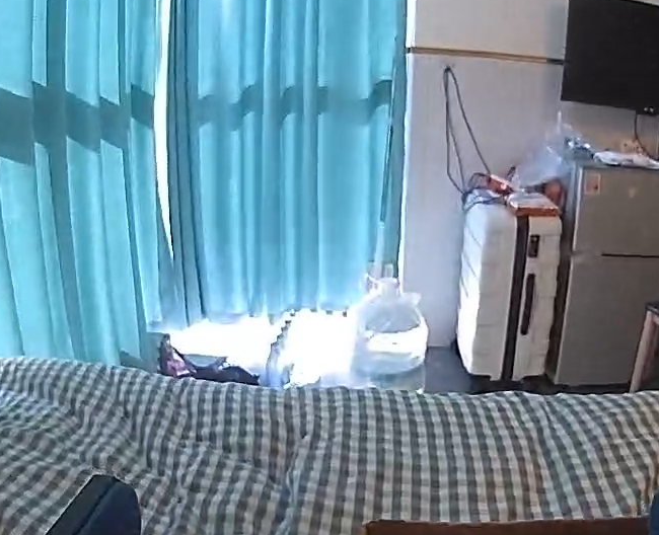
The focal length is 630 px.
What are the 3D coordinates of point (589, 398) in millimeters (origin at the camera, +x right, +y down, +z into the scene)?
(314, 158, 699)

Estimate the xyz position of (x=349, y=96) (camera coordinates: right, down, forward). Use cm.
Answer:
(6.8, -66.0, 235.1)

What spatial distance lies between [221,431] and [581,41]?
78.31 inches

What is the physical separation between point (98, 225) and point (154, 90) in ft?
2.393

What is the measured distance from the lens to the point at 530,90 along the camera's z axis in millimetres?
2190

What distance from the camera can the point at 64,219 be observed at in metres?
1.519

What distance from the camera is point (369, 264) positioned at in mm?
2527

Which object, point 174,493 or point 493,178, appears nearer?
point 174,493

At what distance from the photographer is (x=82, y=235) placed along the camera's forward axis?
1624 mm

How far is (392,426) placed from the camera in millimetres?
675

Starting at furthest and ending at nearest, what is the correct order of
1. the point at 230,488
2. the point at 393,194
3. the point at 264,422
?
the point at 393,194
the point at 264,422
the point at 230,488

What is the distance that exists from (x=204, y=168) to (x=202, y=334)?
649 millimetres

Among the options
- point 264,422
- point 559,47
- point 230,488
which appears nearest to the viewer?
point 230,488

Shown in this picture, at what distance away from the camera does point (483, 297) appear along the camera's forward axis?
6.635 ft

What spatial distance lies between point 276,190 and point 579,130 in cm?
119.2

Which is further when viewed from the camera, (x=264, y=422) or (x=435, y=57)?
(x=435, y=57)

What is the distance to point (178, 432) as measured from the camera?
69.5 cm

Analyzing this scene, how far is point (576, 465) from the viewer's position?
581mm

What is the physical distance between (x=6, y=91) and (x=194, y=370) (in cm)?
121.1

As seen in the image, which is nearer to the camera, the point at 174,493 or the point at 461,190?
the point at 174,493

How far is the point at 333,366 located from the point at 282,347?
21.7 centimetres

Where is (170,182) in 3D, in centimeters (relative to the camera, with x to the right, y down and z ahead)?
(-61.9, -33.0, 236.2)

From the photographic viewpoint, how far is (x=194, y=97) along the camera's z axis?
2313 millimetres
